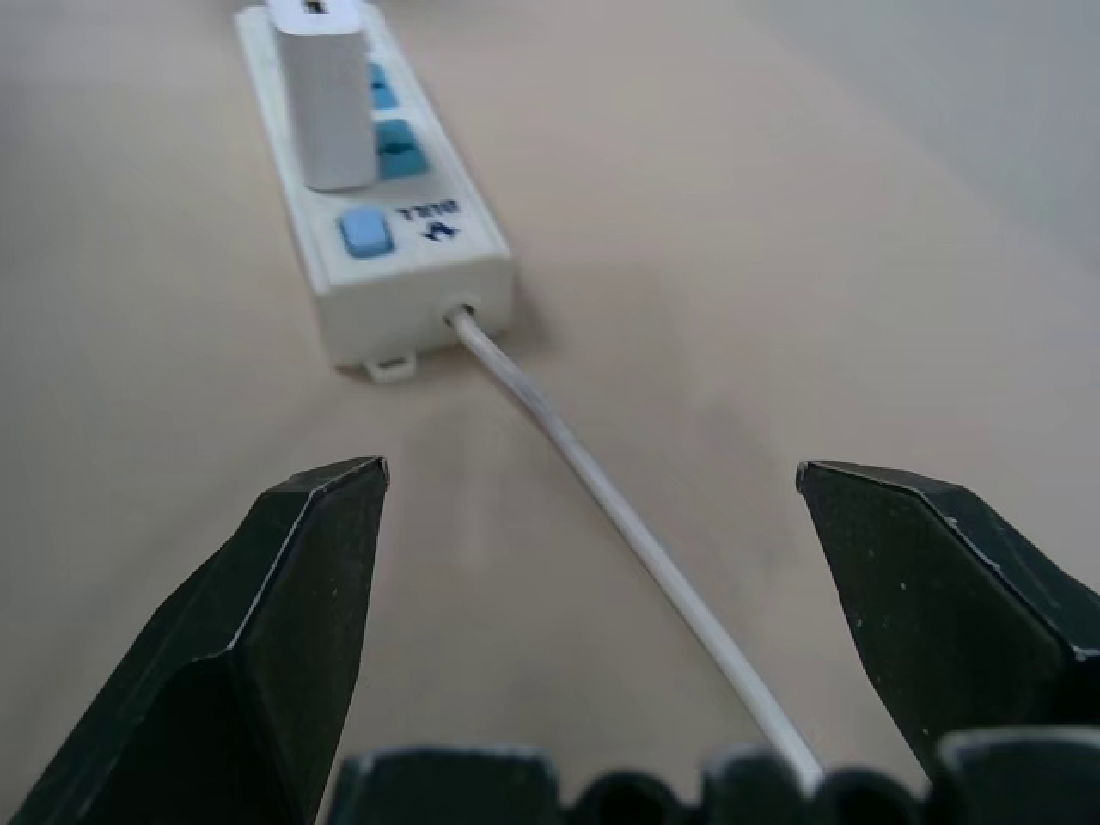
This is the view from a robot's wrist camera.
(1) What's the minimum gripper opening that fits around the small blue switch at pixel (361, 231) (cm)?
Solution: 1.3 cm
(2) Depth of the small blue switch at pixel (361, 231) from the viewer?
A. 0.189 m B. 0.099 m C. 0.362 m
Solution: A
